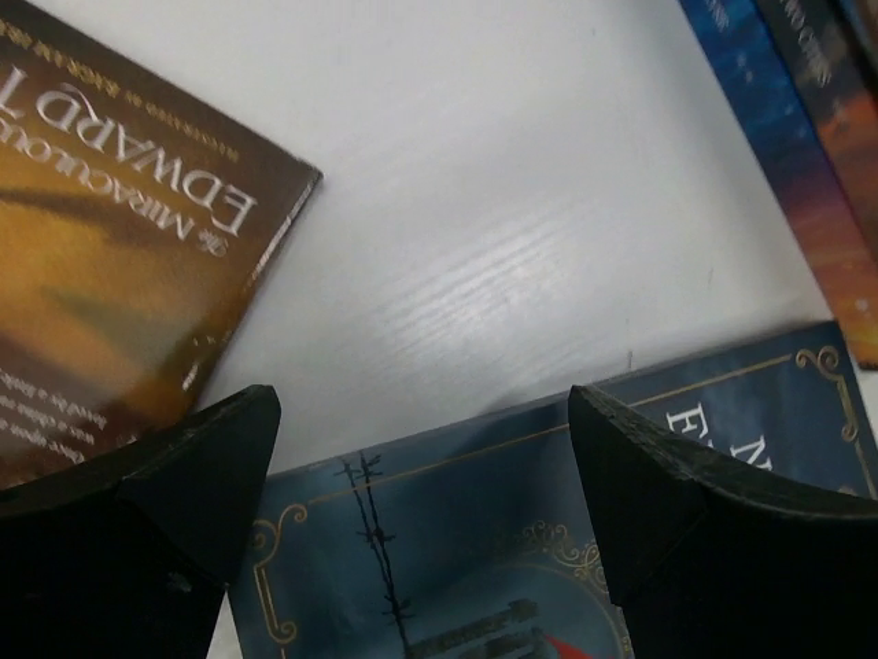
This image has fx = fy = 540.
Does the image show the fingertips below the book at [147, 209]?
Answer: yes
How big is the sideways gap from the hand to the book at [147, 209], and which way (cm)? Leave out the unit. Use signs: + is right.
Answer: -6.9
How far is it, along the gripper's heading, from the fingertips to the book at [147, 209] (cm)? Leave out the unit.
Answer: 2.8
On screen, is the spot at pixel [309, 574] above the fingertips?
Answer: no
